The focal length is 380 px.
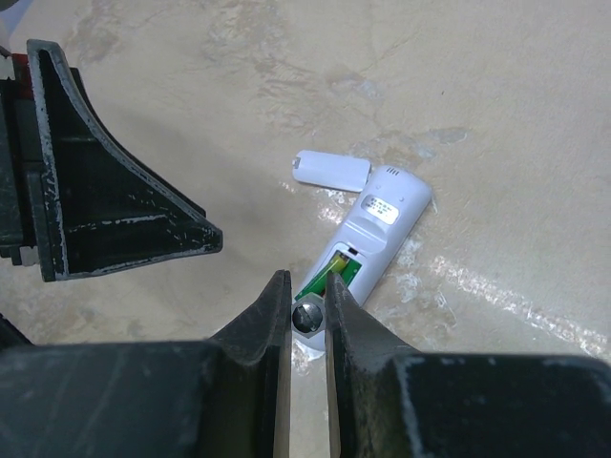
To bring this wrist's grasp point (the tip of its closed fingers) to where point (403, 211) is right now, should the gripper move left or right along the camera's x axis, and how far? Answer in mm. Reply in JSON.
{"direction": "right", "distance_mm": 63}

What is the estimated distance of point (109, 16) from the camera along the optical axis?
432 mm

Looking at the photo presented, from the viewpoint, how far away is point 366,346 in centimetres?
7.7

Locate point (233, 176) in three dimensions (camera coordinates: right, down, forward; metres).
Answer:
(-0.070, -0.052, 0.330)

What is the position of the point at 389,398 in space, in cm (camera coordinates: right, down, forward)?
(0.8, 1.7, 3.9)

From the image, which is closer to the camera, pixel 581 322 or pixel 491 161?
pixel 581 322

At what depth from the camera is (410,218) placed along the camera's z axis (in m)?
0.258

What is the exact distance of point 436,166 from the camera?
27.8 centimetres

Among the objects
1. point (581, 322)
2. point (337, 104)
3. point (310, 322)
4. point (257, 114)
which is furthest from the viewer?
point (257, 114)

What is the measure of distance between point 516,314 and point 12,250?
27.8cm

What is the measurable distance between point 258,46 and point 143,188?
9.06 inches

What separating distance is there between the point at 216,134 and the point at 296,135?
0.262ft

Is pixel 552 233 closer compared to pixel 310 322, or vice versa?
pixel 310 322

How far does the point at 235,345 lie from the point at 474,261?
8.62 inches

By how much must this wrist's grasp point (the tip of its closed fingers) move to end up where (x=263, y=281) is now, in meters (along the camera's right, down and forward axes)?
(-0.038, 0.020, 0.150)

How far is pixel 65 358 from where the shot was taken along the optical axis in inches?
1.35

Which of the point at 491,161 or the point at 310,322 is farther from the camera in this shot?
the point at 491,161

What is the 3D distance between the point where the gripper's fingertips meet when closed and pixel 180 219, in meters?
0.091

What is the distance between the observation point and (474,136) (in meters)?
0.275

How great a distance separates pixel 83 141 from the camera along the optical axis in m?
0.169

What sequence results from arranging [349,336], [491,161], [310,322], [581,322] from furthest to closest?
[491,161] > [581,322] > [310,322] > [349,336]

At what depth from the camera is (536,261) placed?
0.245 meters

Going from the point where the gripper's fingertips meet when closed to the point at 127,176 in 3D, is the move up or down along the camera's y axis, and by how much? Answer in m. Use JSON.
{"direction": "up", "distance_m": 0.047}

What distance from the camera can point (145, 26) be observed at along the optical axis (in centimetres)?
40.9

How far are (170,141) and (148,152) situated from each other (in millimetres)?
26

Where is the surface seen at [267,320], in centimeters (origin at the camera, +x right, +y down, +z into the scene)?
(-1.1, 2.1, 9.4)

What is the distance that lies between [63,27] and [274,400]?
1.842 ft
